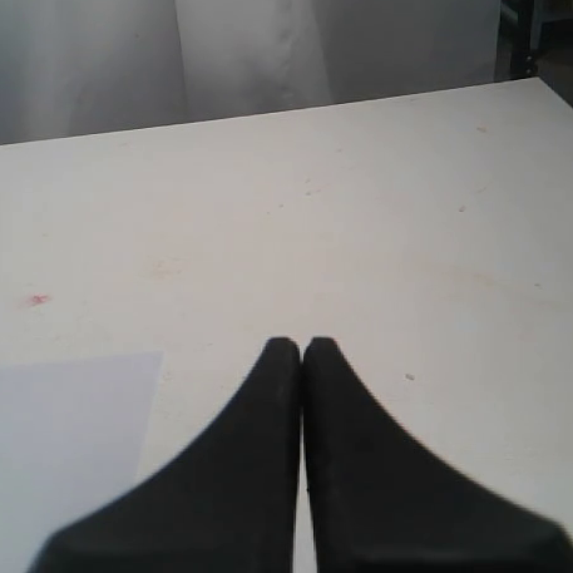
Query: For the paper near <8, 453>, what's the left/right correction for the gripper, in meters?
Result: Left 0.150 m
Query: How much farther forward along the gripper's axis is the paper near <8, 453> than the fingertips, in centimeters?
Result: 17.2 cm
